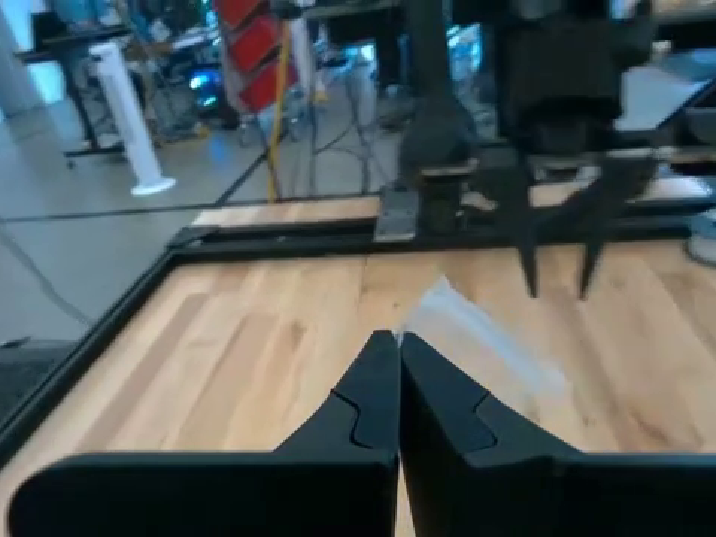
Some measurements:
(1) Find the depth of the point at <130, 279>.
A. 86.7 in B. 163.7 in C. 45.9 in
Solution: A.
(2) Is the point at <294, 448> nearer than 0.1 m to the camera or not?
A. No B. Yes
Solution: B.
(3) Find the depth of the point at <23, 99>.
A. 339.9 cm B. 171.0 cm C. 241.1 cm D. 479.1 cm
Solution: D.
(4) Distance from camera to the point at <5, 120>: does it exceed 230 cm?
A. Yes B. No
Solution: A.
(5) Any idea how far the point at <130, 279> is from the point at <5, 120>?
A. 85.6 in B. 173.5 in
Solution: B.
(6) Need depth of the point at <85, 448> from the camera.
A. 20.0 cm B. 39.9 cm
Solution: B.
